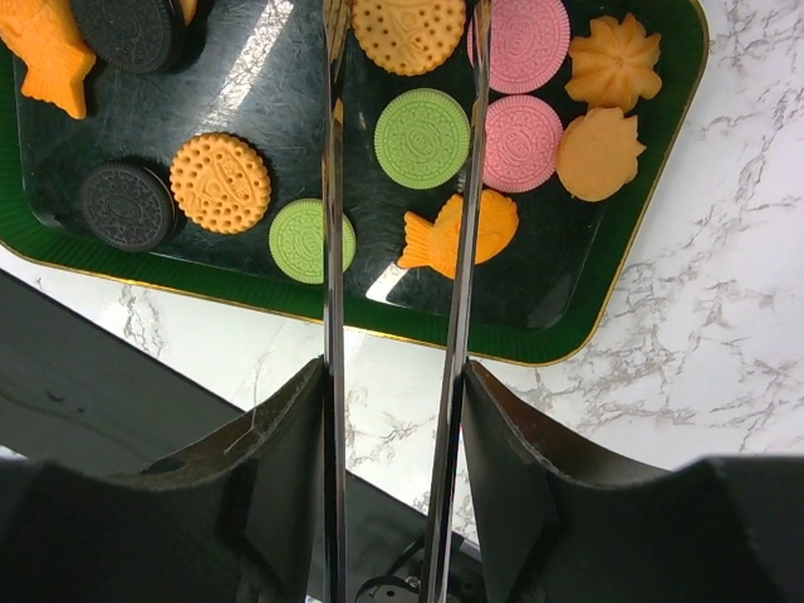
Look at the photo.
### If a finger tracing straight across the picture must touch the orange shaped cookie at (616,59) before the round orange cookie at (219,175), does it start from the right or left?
Right.

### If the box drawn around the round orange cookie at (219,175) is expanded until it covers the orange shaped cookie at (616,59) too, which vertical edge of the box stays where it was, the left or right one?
Left.

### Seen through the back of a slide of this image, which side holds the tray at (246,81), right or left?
Right.

